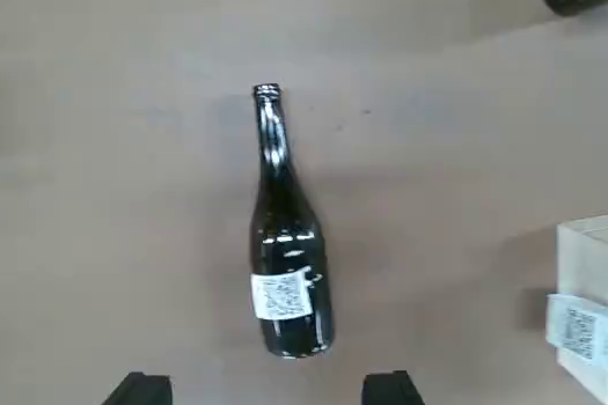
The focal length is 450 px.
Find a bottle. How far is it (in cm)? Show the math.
Position in the image: (286, 252)
Endpoints: (268, 83), (297, 358)
Span in pixels = sqrt((297 - 268)**2 + (358 - 83)**2) = 277 px
Real span ~ 29.5 cm
Depth = focal length * real span / span in pixels = 450 * 29.5 / 277 = 47.9 cm
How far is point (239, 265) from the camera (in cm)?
54.9
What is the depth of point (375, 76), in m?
0.496
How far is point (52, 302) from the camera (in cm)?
55.3
